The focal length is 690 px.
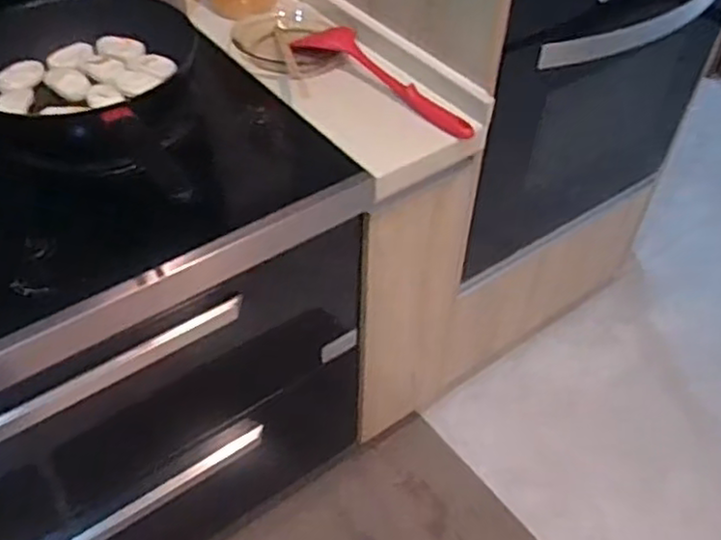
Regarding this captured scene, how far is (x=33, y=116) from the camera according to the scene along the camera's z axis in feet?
2.826

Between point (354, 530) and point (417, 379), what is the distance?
1.073 ft

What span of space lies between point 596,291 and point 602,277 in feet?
0.153

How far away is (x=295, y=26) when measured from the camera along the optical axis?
1146 mm

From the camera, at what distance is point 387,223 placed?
1001 millimetres

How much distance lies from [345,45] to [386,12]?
3.22 inches

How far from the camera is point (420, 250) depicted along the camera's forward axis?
43.43 inches

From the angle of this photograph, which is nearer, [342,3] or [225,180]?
[342,3]

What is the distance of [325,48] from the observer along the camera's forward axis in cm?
108.6

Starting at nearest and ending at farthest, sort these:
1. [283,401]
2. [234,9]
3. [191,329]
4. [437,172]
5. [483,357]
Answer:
[191,329], [437,172], [234,9], [283,401], [483,357]

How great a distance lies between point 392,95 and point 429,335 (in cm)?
53.4

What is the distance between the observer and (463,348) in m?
1.530

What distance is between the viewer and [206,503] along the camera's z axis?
138.0 centimetres

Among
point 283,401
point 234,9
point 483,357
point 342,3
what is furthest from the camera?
point 483,357

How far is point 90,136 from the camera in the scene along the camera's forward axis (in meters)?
0.921

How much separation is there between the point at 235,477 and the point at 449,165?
0.808m

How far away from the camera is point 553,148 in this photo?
1.324m

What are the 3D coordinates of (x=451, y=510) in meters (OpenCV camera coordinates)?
(0.188, 0.499, 1.431)

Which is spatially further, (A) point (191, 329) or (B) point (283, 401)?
(B) point (283, 401)

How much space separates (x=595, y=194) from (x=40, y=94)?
1.051 m

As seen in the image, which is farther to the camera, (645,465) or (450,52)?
(645,465)

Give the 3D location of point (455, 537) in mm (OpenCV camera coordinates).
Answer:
(197, 557, 1437)

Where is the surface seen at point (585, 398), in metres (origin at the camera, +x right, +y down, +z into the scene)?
(0.586, 0.336, 1.799)
